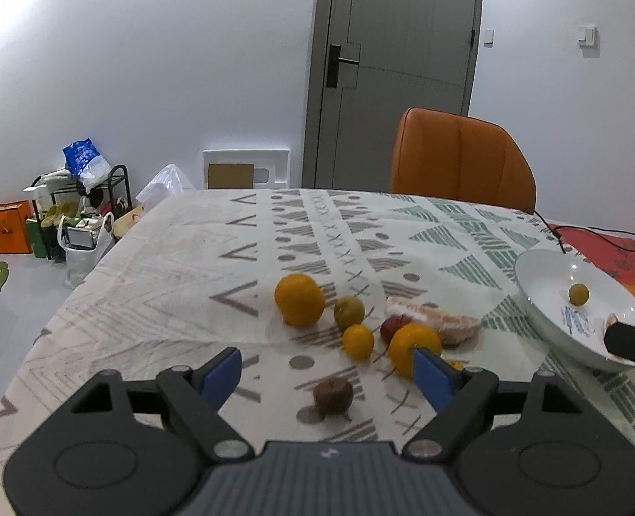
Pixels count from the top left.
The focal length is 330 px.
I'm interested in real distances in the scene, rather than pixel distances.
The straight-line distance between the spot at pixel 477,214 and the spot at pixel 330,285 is 35.9 centimetres.
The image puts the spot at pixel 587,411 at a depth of 5.8 centimetres.
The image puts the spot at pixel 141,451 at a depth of 5.1 centimetres.
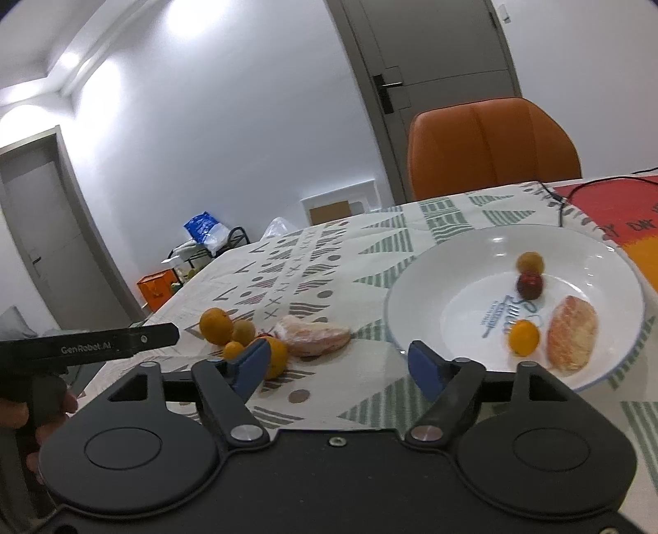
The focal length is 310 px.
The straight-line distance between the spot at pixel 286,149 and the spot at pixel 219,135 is 46.4 centimetres.
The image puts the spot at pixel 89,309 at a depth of 194.3 centimetres.
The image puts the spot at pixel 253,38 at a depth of 134.2 centimetres.
